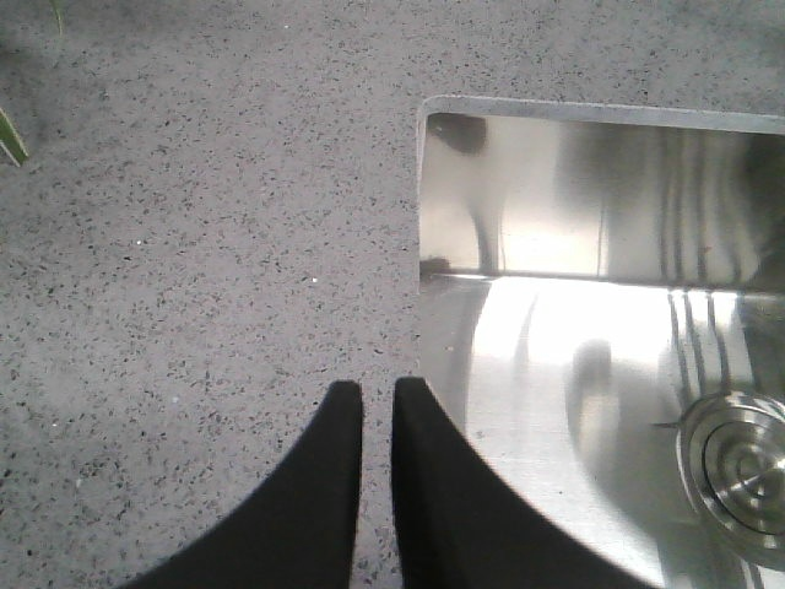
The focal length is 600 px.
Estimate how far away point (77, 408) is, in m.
0.272
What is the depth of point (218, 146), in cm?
35.7
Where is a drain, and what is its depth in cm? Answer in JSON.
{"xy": [731, 435], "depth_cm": 50.2}
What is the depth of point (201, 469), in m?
0.262
